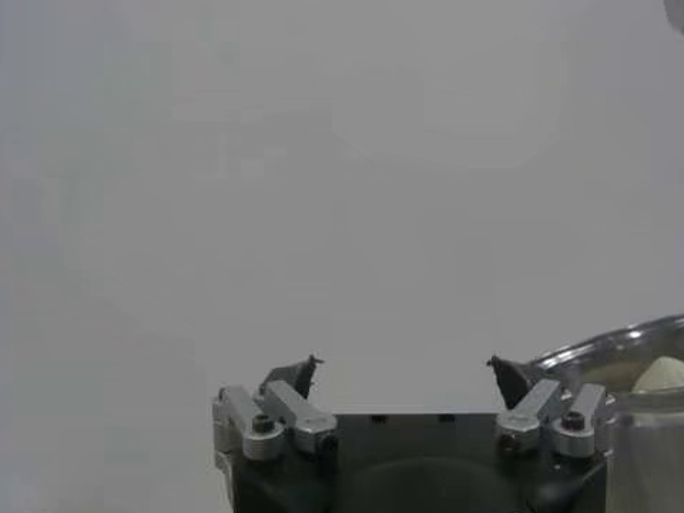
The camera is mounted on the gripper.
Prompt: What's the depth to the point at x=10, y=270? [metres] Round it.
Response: 0.61 m.

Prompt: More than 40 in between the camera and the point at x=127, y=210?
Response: No.

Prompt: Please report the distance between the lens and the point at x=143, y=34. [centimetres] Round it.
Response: 65 cm.

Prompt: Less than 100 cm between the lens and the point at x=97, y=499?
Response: Yes.

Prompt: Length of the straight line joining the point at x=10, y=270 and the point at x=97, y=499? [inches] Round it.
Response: 12 in.

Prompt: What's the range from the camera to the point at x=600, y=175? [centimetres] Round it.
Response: 68 cm.

